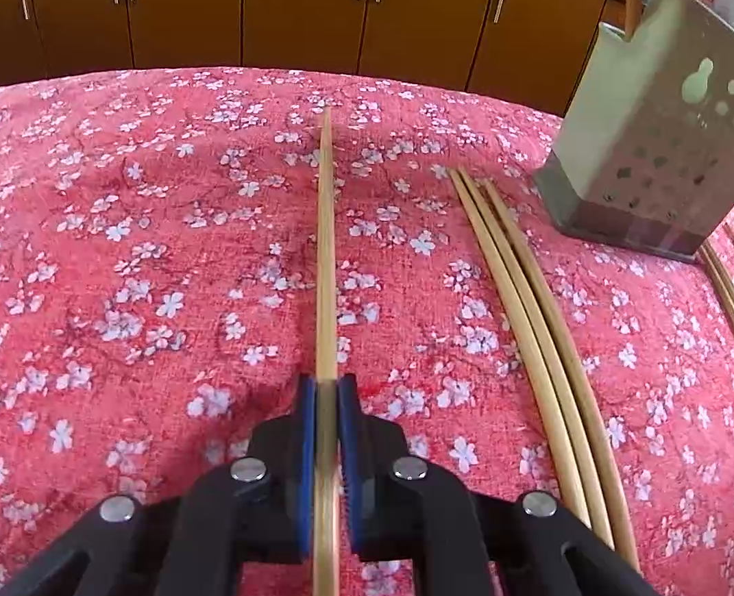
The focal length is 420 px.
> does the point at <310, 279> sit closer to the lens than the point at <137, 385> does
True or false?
false
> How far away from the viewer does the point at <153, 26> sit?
approx. 39.9 inches
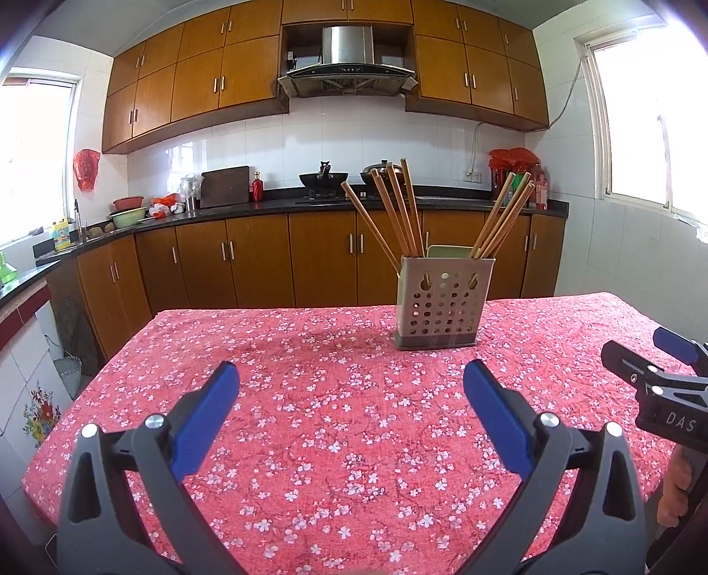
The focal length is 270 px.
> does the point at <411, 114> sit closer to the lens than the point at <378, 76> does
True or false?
false
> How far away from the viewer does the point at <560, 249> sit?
approx. 63.2 inches
